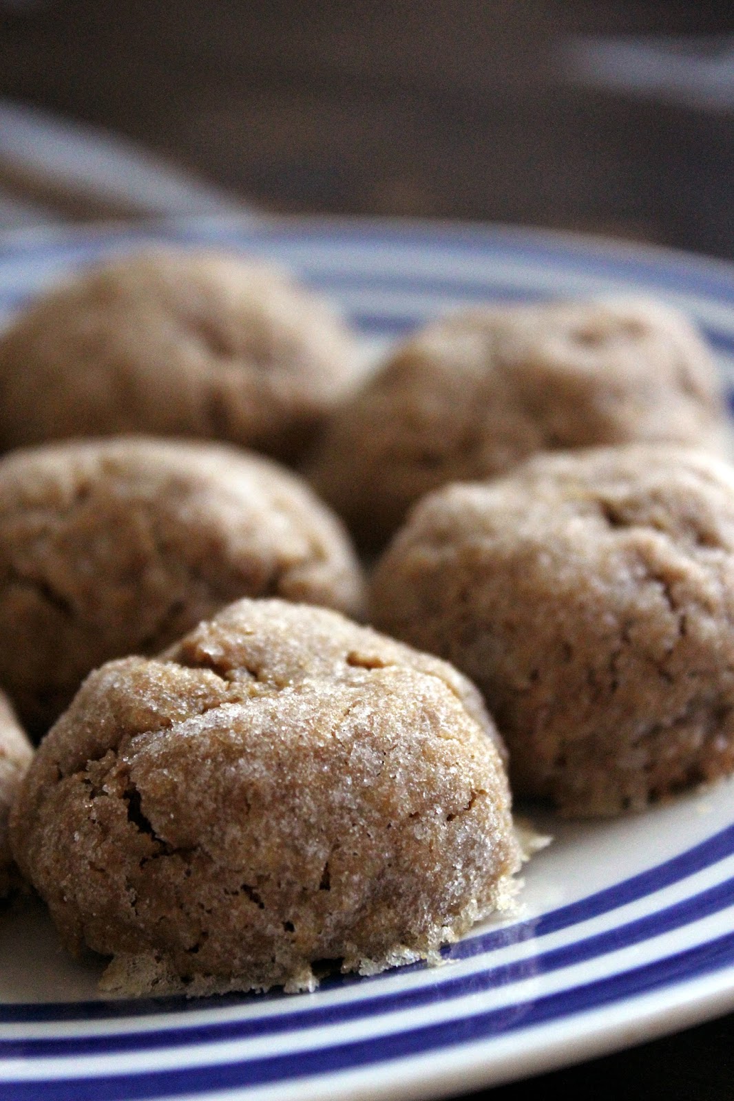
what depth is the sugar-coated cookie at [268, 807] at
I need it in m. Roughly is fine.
The depth is 0.21 m.
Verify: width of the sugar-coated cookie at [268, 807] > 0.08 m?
Nope
